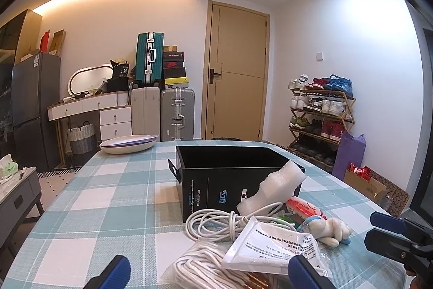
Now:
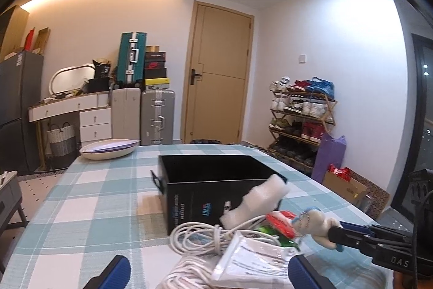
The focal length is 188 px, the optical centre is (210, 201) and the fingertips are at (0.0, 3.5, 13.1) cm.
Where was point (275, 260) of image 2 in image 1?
[291, 245]
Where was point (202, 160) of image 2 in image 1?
[218, 150]
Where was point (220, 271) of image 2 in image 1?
[232, 253]
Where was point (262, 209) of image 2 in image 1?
[278, 195]
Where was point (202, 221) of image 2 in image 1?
[218, 208]
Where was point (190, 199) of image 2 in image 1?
[206, 185]
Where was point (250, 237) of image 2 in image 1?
[266, 222]
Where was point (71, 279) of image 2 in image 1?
[83, 262]
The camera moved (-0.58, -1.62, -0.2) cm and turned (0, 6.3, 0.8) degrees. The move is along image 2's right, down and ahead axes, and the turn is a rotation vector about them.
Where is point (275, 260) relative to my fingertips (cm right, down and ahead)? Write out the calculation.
In image 1: (291, 245)
Lens distortion: small
With the camera's turn undone = (291, 245) rotated by (0, -6.3, -0.8) degrees = (268, 242)
Disparity in y = 242 - 260 = -18 px
Pixels from centre = 242 - 201 = 41 px
Depth = (focal length × move down - pixels from centre × move ahead) / disparity = (188 × (-1.62) - 41 × (-0.2)) / (-18) = (-304.56 - (-8.2)) / (-18) = -296.36 / (-18) = 16.5 cm
Right of the camera ≈ 6.3 cm
Down from the camera ≈ 5.5 cm
From the fingertips = (right, down, depth) - fingertips = (6.3, 5.5, 16.5) - (0.0, 3.5, 13.1) = (6.3, 2.0, 3.4) cm
Between the fingers? no
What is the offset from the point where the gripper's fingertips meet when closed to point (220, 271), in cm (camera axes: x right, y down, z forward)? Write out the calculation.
In image 1: (232, 253)
Lens distortion: small
With the camera's turn undone = (232, 253) rotated by (0, -6.3, -0.8) degrees = (212, 252)
Disparity in y = 252 - 271 = -19 px
Pixels from centre = 252 - 201 = 51 px
Depth = (focal length × move down - pixels from centre × move ahead) / disparity = (188 × (-1.62) - 51 × (-0.2)) / (-19) = (-304.56 - (-10.2)) / (-19) = -294.36 / (-19) = 15.5 cm
Right of the camera ≈ 0.9 cm
Down from the camera ≈ 6.0 cm
From the fingertips = (right, down, depth) - fingertips = (0.9, 6.0, 15.5) - (0.0, 3.5, 13.1) = (0.9, 2.5, 2.4) cm
Between the fingers? no
